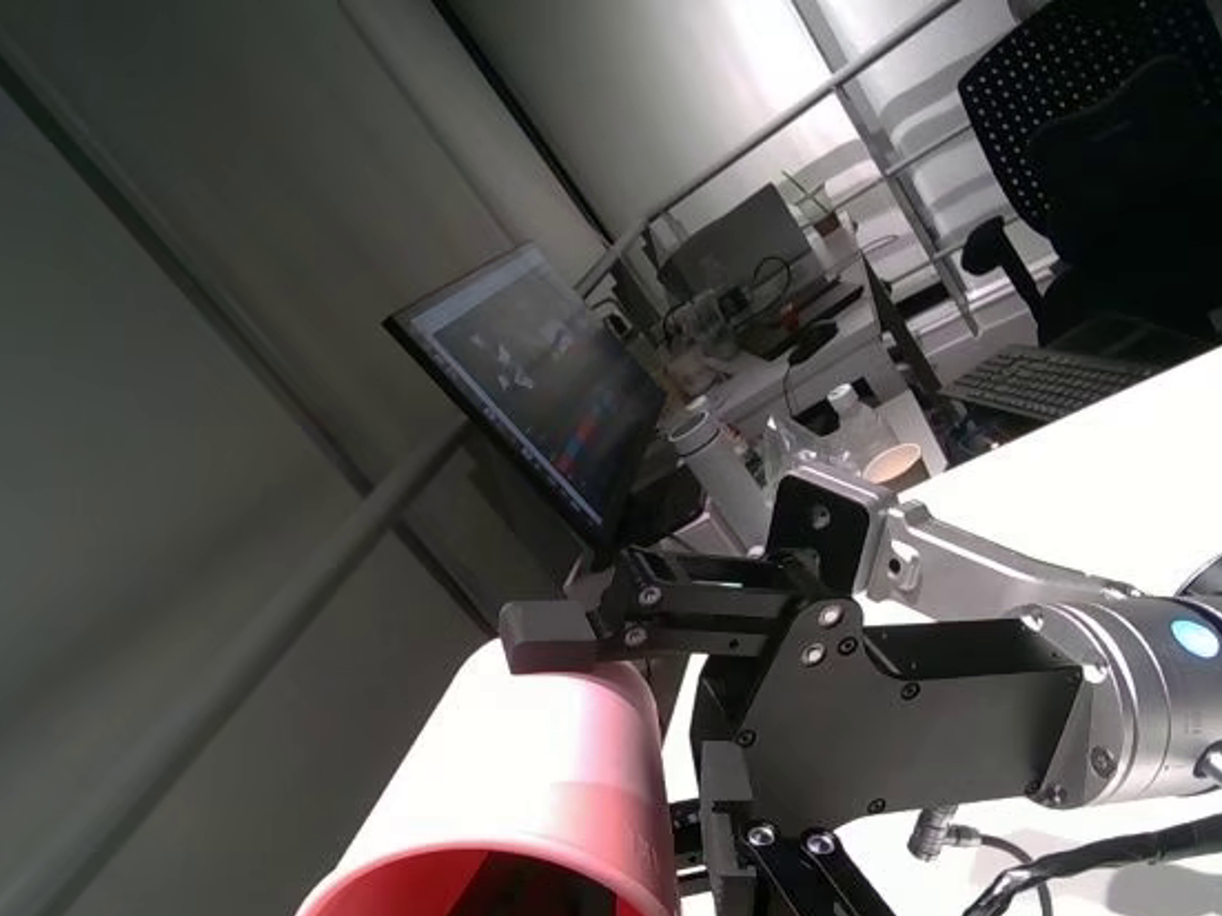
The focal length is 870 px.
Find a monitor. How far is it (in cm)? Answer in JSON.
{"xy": [533, 400], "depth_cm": 115.5}
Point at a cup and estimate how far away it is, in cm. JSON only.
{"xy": [524, 835], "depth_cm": 12.2}
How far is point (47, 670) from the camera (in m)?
0.862
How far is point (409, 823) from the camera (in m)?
0.130
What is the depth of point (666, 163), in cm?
286.2
